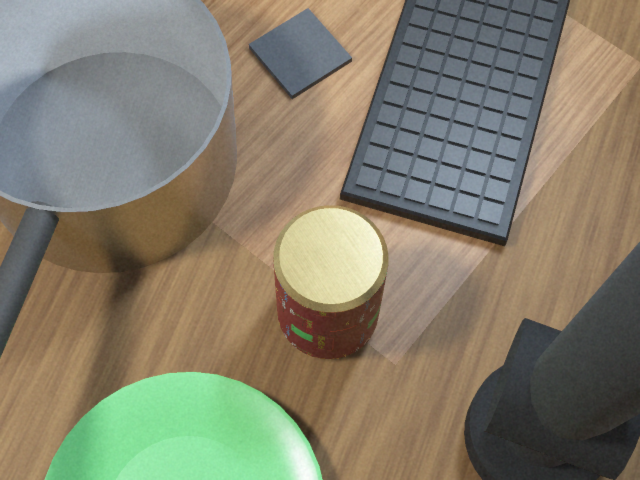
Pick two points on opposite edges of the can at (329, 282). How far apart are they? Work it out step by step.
True size ≈ 6.9 cm
Opposite edges: (275, 282), (384, 282)
Apparent size = 384 - 275 = 109 px
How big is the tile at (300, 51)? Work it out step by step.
True size ≈ 6.1 cm
Opposite edges: (269, 72), (330, 33)
Apparent size = √((330 - 269)² + (72 - 33)²) = 72 px
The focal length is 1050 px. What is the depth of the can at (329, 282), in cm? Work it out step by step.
Depth = focal length · true size / apparent size = 1050 · 6.9 / 109 = 66.5 cm
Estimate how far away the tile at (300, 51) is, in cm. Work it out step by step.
Depth = focal length · true size / apparent size = 1050 · 6.1 / 72 = 89.0 cm
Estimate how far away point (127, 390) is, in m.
0.72
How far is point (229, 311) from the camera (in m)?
0.77
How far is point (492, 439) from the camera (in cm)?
70.0
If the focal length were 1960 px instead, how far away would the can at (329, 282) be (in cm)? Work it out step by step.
Depth = focal length · true size / apparent size = 1960 · 6.9 / 109 = 124.1 cm
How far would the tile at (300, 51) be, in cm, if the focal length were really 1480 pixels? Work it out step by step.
Depth = focal length · true size / apparent size = 1480 · 6.1 / 72 = 125.4 cm
